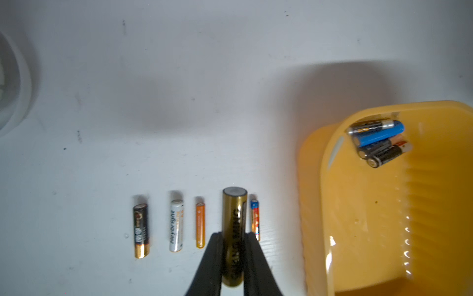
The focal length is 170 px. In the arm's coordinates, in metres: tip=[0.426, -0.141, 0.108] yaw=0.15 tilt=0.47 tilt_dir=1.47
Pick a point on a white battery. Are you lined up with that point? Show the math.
White battery: pixel (176, 204)
Where the gripper would land: (234, 239)
Offset right in the image ≈ -0.051 m
Offset up in the image ≈ -0.008 m, ignoring height (the point only appears above the landing spot because of the viewpoint)
Image right, in the arm's axes = (cos(yaw), sin(yaw)) = (cos(0.15), sin(0.15)) = (0.989, 0.149)
Image up, in the arm's axes = (-sin(yaw), cos(yaw)) = (-0.149, 0.989)
Move = offset right × image right + offset up × image up = -0.051 × (0.989, 0.149) + (-0.008) × (-0.149, 0.989) = (-0.049, -0.016) m
Goal = tip + move = (0.426, -0.141) + (-0.049, -0.016) = (0.377, -0.157) m
Distance to move = √((-0.049)² + (-0.016)²) = 0.052 m
Lined up (within 0.02 m)? 0.052 ≥ 0.02, so no
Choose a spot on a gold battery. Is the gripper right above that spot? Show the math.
Gold battery: pixel (235, 194)
Where the gripper would land: (234, 239)
Offset right in the image ≈ -0.002 m
Offset up in the image ≈ 0.029 m
Image right, in the arm's axes = (cos(yaw), sin(yaw)) = (cos(0.15), sin(0.15)) = (0.989, 0.149)
Image up, in the arm's axes = (-sin(yaw), cos(yaw)) = (-0.149, 0.989)
Move = offset right × image right + offset up × image up = -0.002 × (0.989, 0.149) + 0.029 × (-0.149, 0.989) = (-0.006, 0.028) m
Goal = tip + move = (0.426, -0.141) + (-0.006, 0.028) = (0.420, -0.113) m
Distance to move = √((-0.006)² + 0.028²) = 0.029 m
Lined up (within 0.02 m)? 0.029 ≥ 0.02, so no
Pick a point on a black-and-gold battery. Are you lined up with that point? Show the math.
Black-and-gold battery: pixel (140, 210)
Where the gripper would land: (234, 239)
Offset right in the image ≈ -0.087 m
Offset up in the image ≈ -0.011 m, ignoring height (the point only appears above the landing spot because of the viewpoint)
Image right, in the arm's axes = (cos(yaw), sin(yaw)) = (cos(0.15), sin(0.15)) = (0.989, 0.149)
Image up, in the arm's axes = (-sin(yaw), cos(yaw)) = (-0.149, 0.989)
Move = offset right × image right + offset up × image up = -0.087 × (0.989, 0.149) + (-0.011) × (-0.149, 0.989) = (-0.084, -0.024) m
Goal = tip + move = (0.426, -0.141) + (-0.084, -0.024) = (0.342, -0.165) m
Distance to move = √((-0.084)² + (-0.024)²) = 0.087 m
Lined up (within 0.02 m)? 0.087 ≥ 0.02, so no
